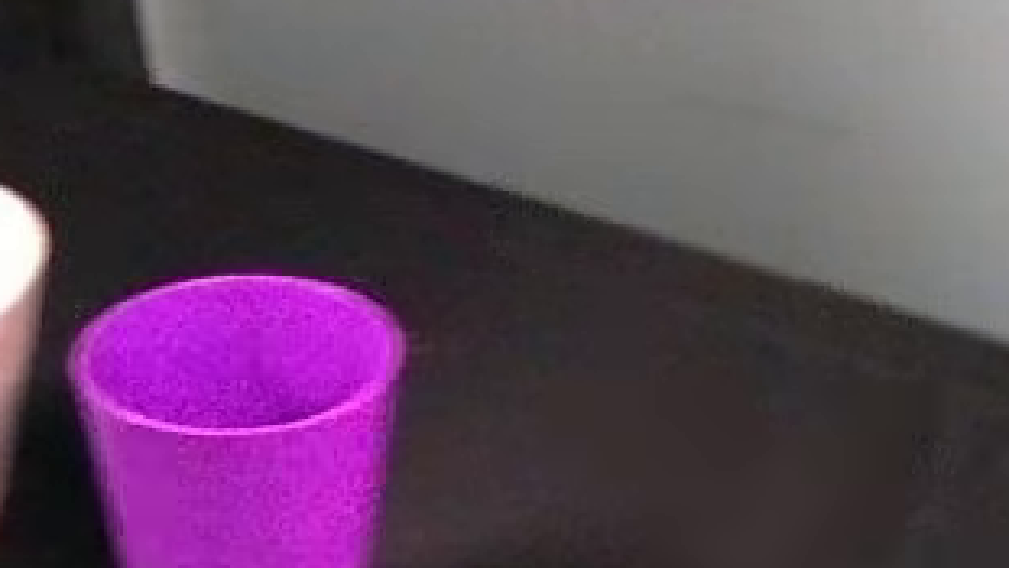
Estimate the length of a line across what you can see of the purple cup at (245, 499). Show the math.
Actual span ≈ 5.5 cm
Opposite edges: (102, 499), (377, 499)
Span in pixels = 377 − 102 = 275 px
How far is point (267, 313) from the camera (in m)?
0.29
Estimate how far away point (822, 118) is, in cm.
77.0
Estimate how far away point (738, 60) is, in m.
0.79
